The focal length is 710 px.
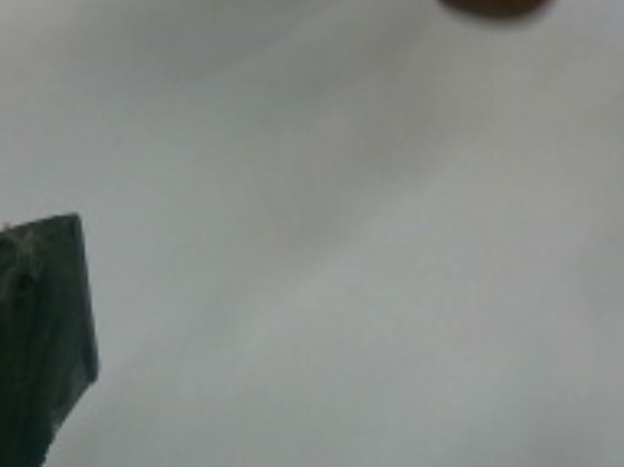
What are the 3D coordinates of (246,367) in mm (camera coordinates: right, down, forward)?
(-16, 34, 184)

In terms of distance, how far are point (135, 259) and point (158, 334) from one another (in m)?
0.03

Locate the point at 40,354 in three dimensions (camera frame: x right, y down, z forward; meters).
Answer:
(-0.029, 0.013, 0.079)

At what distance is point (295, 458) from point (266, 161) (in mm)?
102

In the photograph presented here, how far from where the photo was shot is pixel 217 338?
0.19 meters

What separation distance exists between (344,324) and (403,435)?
35 mm

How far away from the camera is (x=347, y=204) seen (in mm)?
223

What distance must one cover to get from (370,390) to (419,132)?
0.10m

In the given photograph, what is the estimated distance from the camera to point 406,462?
0.17 m

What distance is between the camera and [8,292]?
0.243 feet

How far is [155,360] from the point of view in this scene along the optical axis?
0.18 metres

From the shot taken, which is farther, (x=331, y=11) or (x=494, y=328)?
(x=331, y=11)

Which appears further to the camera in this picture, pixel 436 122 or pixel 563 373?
pixel 436 122

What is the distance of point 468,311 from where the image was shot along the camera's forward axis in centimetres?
19.7

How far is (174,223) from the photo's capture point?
0.708 feet

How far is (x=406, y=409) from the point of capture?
177 mm

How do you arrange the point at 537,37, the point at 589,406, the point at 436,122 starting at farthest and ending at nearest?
the point at 537,37, the point at 436,122, the point at 589,406

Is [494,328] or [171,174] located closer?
[494,328]

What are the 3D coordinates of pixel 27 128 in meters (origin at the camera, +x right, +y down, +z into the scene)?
(-0.093, -0.035, 0.241)

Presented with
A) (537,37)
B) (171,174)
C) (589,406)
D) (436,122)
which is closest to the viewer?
(589,406)

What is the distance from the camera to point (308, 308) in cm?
19.7

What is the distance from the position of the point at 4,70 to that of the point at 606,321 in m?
0.22

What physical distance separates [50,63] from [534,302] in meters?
0.19
